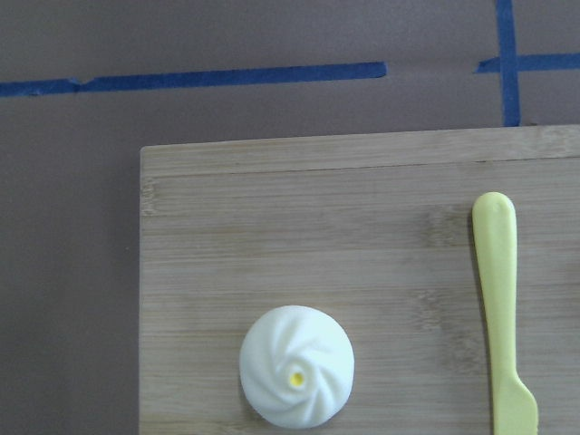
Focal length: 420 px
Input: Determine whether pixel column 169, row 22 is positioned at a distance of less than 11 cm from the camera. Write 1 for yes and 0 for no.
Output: 0
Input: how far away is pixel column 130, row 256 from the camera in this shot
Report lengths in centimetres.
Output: 25 cm
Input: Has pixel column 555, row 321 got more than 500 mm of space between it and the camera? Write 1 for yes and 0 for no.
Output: 0
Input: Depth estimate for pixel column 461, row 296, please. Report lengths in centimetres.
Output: 22 cm
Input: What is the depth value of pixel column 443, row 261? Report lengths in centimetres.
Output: 23 cm
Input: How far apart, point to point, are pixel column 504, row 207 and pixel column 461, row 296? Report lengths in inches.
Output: 2 in
